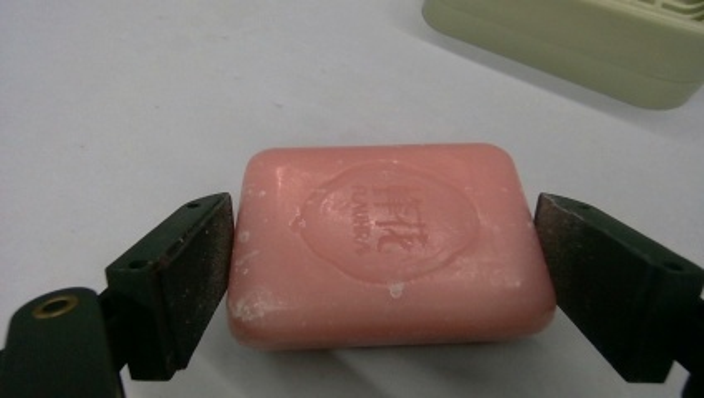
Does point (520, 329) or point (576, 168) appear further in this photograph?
point (576, 168)

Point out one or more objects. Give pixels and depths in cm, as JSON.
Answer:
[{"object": "soap", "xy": [386, 241], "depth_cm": 7.9}]

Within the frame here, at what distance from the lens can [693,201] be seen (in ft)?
0.413

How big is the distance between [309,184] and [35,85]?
0.149m

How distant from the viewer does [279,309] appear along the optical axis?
0.073 m

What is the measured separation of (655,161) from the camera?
135 mm

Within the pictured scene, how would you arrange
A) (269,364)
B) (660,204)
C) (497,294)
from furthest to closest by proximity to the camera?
(660,204), (269,364), (497,294)

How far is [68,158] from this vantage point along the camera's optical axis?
0.135m

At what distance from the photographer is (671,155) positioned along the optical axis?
13.6 cm

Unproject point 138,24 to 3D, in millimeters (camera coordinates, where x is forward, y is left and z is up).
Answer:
(175, 104, 86)

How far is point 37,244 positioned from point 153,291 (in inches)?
3.51

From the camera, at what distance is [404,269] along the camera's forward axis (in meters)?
0.076

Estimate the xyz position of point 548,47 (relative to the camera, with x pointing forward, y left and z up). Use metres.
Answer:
(0.150, -0.083, 0.064)

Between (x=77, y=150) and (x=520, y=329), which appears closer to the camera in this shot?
(x=520, y=329)

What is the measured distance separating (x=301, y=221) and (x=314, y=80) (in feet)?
0.305

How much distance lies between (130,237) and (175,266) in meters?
0.067

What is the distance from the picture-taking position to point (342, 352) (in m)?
0.101

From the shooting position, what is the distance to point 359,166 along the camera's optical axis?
0.293 ft
